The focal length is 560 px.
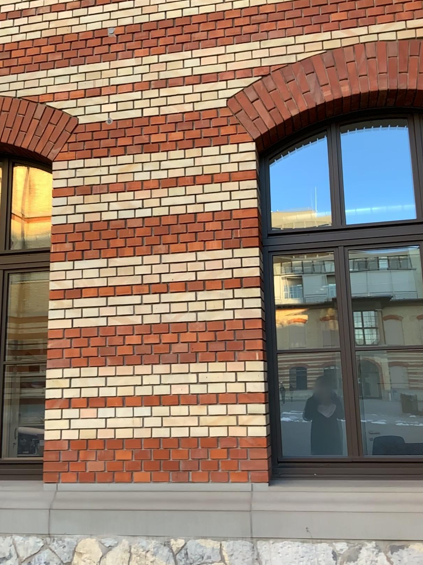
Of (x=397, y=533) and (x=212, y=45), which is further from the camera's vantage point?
(x=212, y=45)

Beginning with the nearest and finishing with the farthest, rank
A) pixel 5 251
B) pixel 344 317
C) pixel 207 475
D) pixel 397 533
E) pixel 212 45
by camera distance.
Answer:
pixel 397 533
pixel 207 475
pixel 344 317
pixel 212 45
pixel 5 251

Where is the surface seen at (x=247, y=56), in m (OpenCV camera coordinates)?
(0.26, -1.68, 4.15)

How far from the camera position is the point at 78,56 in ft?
14.6

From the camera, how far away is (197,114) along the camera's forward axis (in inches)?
163

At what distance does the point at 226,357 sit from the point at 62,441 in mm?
1288

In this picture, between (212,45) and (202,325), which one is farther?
(212,45)

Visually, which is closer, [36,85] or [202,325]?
[202,325]

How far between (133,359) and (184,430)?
0.60 metres

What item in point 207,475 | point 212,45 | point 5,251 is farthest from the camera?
point 5,251

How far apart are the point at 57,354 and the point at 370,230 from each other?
2407 mm

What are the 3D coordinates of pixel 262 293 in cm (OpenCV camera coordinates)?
(35, 8, 383)

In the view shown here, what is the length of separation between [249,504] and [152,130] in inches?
107

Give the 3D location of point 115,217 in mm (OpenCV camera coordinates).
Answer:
(-705, -479, 4122)

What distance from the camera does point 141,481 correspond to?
12.2 feet

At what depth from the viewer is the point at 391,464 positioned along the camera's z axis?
360 cm

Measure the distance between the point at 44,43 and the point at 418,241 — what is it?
330 centimetres

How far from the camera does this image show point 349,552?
3.31 metres

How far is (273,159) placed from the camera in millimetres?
4205

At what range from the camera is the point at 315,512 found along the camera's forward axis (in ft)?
11.2

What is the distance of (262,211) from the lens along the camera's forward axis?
405 centimetres

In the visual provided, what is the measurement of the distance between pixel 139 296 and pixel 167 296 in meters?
0.21

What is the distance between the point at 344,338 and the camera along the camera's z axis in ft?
12.7
